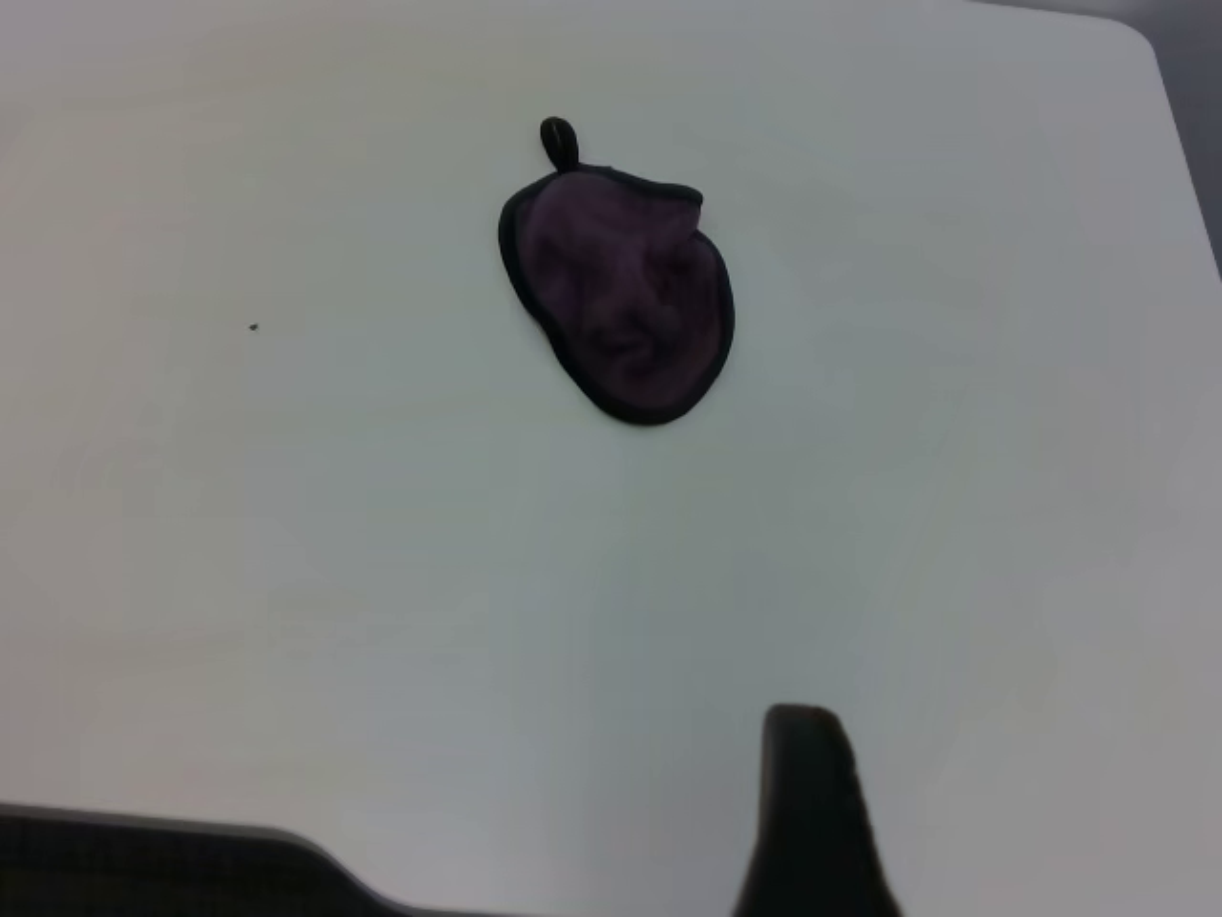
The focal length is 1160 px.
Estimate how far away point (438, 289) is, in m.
0.605
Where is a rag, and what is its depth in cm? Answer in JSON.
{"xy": [629, 287], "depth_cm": 58.4}
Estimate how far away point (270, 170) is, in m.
0.638
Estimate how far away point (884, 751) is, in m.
0.494
